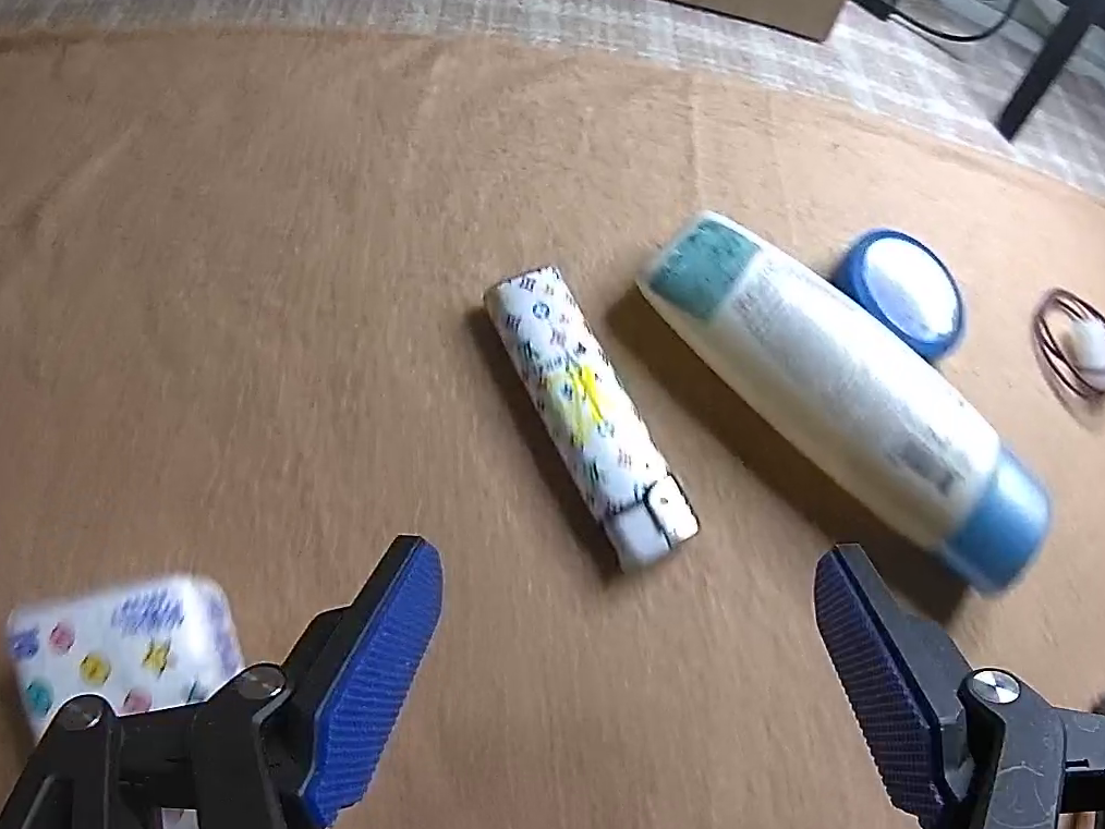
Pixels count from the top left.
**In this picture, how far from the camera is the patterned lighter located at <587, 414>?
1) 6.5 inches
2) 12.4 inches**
1

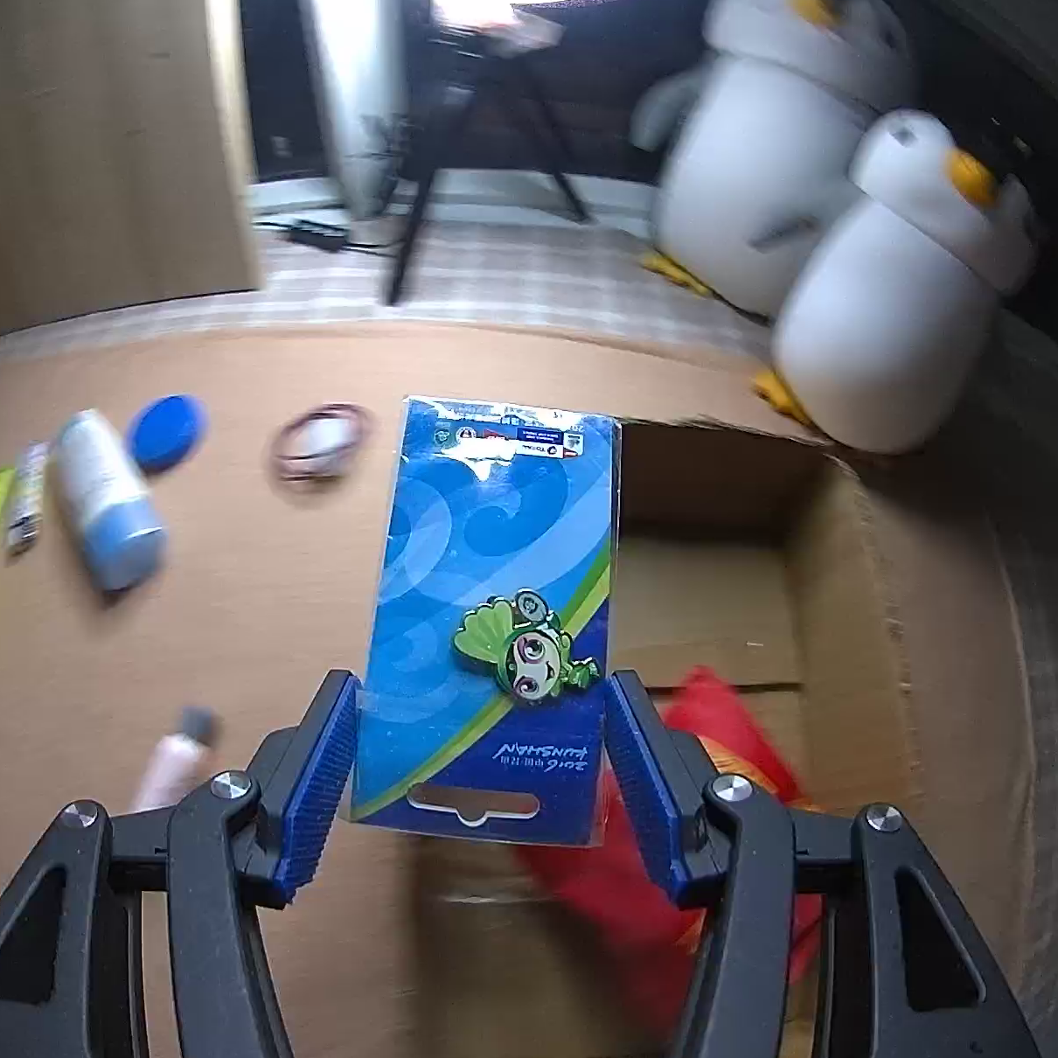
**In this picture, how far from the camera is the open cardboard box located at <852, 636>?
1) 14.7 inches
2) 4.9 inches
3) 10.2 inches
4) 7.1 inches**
4

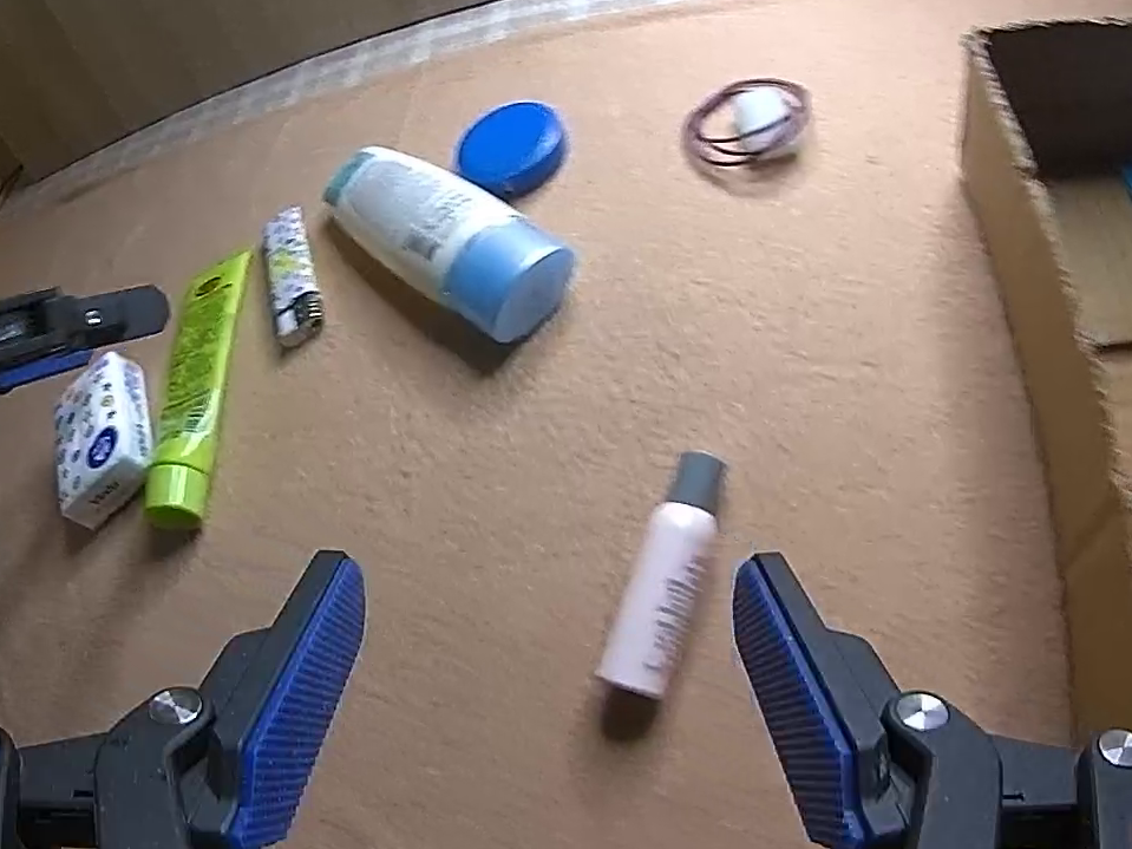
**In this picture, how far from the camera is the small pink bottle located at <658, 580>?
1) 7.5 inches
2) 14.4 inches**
1

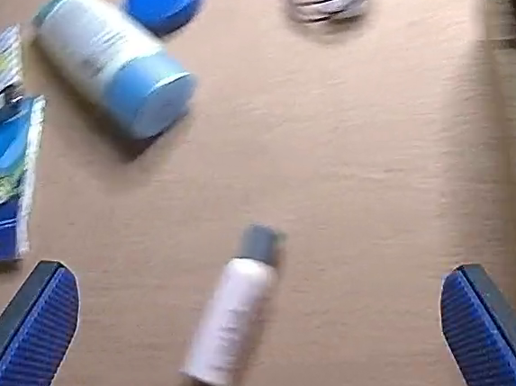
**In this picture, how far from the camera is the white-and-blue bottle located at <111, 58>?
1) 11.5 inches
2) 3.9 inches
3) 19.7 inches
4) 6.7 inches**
1

